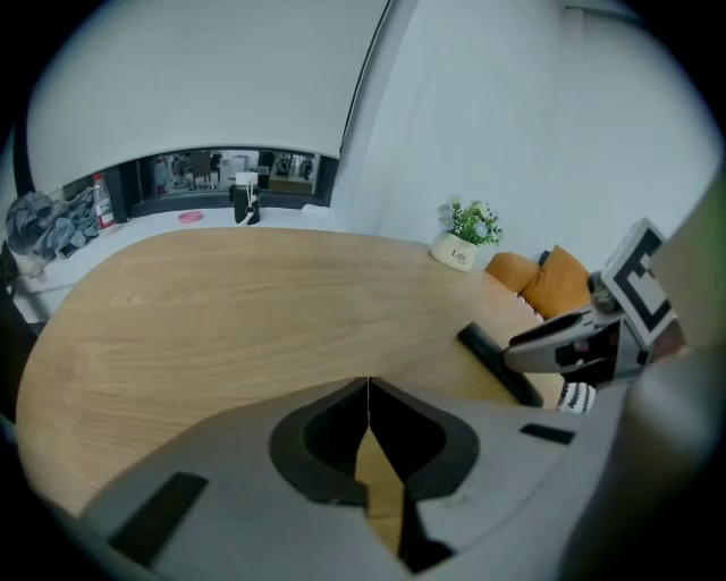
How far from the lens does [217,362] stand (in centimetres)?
11.1

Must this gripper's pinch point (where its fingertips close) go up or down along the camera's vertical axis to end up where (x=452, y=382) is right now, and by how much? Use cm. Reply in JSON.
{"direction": "down", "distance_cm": 4.3}

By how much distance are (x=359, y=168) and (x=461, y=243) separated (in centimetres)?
36.4

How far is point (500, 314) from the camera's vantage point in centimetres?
29.9

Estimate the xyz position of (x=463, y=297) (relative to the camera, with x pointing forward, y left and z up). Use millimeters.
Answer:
(307, -189, -12)

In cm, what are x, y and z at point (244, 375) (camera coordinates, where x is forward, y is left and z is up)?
(11.3, 9.8, -6.7)

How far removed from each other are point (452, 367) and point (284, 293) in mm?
215

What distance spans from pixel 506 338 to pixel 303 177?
3.696 ft

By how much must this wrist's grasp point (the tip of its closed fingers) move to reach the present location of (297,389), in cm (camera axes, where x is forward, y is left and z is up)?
(0.9, 6.2, -2.4)

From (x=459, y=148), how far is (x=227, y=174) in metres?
1.110

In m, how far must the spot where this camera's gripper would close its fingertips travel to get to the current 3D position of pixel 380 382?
0.012

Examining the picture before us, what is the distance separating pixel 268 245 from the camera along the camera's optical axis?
0.269 m

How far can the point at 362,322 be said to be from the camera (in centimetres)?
19.3

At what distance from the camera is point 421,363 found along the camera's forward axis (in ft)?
0.553

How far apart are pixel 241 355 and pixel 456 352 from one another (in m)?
0.232

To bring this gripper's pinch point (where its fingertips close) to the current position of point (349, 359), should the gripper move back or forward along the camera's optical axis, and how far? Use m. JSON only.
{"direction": "forward", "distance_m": 0.043}

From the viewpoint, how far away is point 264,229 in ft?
1.020

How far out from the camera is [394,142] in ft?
1.307

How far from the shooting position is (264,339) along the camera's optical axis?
0.143m

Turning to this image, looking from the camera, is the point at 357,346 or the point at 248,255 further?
the point at 248,255

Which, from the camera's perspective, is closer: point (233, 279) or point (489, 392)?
point (489, 392)

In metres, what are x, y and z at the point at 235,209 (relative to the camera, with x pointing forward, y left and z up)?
(0.426, 0.406, 0.256)

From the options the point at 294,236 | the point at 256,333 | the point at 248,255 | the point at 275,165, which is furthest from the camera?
the point at 275,165

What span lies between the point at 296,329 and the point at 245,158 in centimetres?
106.7

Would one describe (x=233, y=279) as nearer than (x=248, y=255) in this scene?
Yes

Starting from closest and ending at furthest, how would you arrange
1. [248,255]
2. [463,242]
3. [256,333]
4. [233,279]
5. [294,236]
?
1. [256,333]
2. [233,279]
3. [248,255]
4. [294,236]
5. [463,242]

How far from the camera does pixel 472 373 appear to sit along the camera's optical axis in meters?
0.171
